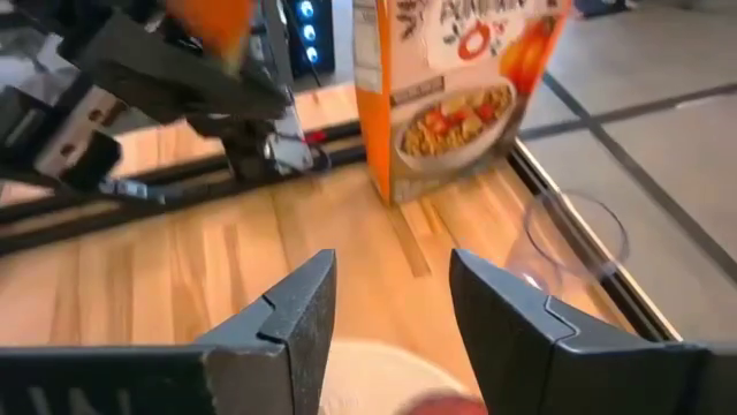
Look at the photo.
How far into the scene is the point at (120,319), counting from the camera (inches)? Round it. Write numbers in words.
Seventeen inches

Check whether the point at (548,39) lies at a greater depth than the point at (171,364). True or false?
True

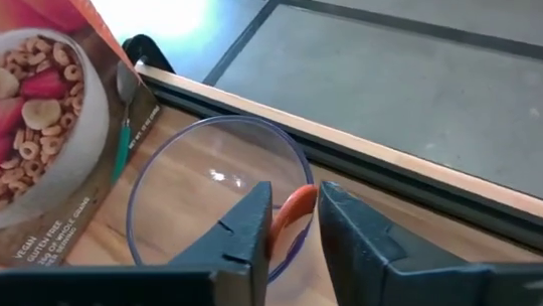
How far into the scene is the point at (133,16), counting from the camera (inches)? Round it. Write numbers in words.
Eighty inches

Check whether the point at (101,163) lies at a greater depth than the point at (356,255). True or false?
True

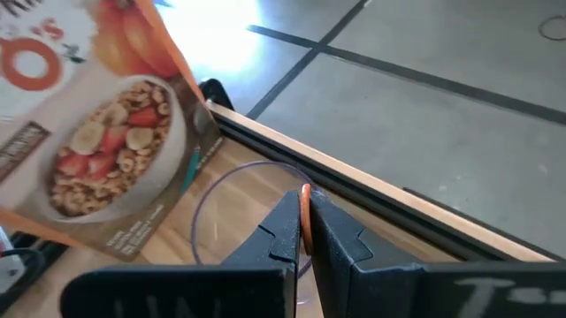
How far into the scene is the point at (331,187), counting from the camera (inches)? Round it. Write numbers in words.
Thirteen inches

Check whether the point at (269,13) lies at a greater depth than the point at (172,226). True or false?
True

